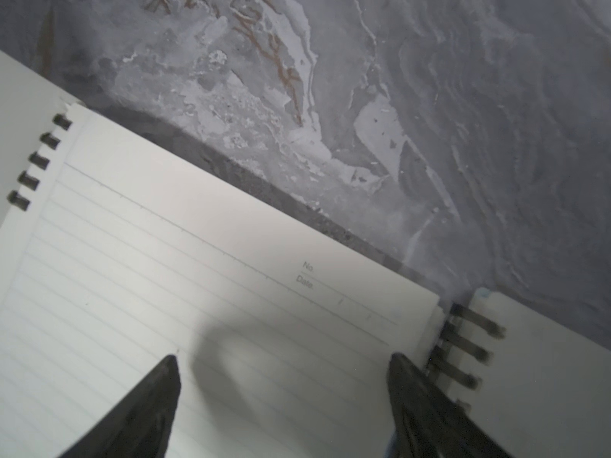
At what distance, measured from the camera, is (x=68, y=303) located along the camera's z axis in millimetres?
106

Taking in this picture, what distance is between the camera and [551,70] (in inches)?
4.69

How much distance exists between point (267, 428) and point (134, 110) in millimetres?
144

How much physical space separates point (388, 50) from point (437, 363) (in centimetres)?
12.7

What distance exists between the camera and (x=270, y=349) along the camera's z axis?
4.09 inches

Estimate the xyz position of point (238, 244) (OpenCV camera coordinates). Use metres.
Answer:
(-0.029, 0.006, 0.108)

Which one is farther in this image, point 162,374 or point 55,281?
point 55,281

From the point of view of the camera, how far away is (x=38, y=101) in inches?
4.58

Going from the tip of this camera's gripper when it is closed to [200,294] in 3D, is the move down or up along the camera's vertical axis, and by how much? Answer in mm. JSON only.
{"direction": "up", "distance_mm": 23}

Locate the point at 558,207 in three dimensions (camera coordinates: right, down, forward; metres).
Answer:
(0.101, -0.008, 0.111)

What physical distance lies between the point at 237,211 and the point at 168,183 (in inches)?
1.35

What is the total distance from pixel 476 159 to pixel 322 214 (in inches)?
2.70

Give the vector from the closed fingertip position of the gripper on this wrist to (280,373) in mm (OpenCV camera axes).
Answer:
(-4, 5, 7)

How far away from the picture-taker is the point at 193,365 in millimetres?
103

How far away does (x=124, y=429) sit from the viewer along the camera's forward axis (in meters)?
0.062

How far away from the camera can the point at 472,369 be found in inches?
4.06

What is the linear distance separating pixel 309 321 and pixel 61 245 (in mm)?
116

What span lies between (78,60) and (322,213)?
144 mm

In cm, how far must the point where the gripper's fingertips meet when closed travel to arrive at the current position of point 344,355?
2.3

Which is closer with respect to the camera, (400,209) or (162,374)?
(162,374)

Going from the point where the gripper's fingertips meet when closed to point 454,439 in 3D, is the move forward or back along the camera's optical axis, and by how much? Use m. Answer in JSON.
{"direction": "back", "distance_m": 0.032}

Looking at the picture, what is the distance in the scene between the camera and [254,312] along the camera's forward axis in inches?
4.15

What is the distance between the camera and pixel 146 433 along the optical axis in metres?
0.072

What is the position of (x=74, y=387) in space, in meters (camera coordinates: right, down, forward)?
(-0.099, 0.063, 0.103)

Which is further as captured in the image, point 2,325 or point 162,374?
point 2,325
